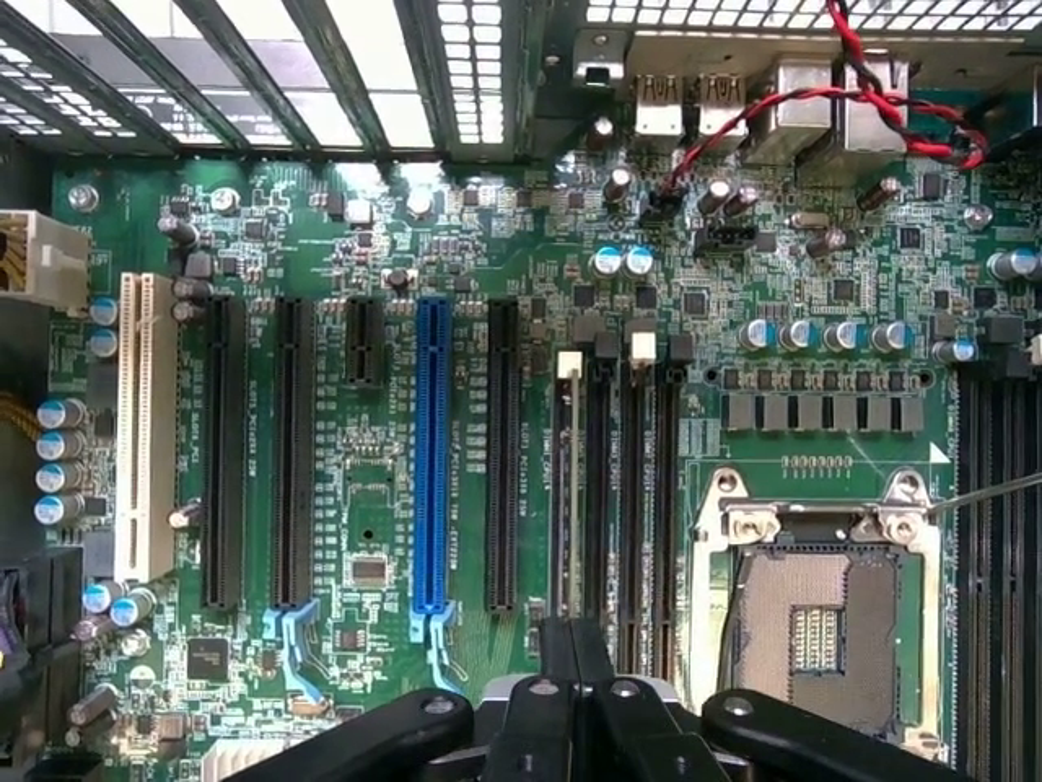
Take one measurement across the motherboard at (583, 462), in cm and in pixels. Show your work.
Actual size ≈ 27.2 cm
Opposite edges: (40, 474), (956, 454)
Apparent size = √((956 - 40)² + (474 - 454)²) = 916 px
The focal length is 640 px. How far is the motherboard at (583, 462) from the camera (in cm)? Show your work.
Depth = focal length · actual size / apparent size = 640 · 27.2 / 916 = 19.0 cm
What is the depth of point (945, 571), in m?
0.195
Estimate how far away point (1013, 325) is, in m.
0.190
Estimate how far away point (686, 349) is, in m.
0.176
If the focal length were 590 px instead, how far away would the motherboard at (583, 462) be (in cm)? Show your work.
Depth = focal length · actual size / apparent size = 590 · 27.2 / 916 = 17.5 cm
